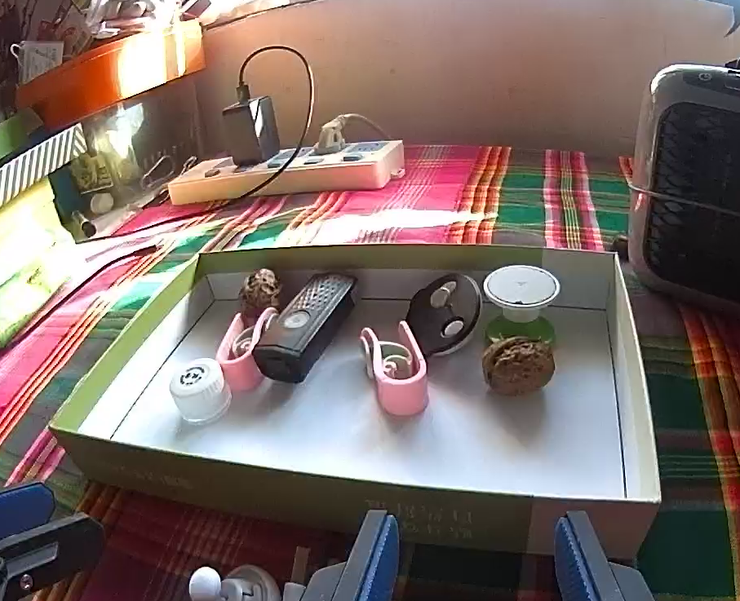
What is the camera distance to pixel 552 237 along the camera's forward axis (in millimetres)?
325

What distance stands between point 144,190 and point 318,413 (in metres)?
0.531

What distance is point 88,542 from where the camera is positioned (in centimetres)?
13.9

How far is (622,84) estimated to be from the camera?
1.584 feet

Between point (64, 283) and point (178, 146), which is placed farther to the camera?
point (178, 146)

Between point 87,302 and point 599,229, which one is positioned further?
point 87,302

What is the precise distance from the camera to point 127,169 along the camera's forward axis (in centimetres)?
59.7

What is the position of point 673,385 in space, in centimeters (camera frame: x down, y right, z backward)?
(3.4, 13.6, -19.4)

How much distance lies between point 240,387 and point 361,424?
6.8 centimetres

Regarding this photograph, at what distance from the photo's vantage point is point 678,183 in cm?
21.1

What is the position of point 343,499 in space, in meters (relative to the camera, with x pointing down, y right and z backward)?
(0.061, -0.010, -0.147)

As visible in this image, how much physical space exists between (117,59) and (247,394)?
1.637 feet

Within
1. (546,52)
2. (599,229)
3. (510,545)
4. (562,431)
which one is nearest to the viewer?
(510,545)

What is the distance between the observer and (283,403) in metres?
0.226

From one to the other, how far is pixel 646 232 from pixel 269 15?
58.8 cm

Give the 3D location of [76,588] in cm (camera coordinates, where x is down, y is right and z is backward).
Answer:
(10.8, -13.1, -15.9)

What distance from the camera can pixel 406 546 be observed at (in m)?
0.155

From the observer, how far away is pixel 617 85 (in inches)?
19.13

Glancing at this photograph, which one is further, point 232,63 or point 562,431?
point 232,63

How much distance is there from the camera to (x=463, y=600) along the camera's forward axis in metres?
0.134

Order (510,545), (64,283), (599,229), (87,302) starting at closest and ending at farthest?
(510,545), (599,229), (87,302), (64,283)

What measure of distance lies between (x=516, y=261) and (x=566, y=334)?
0.045m

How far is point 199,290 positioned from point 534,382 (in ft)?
0.687
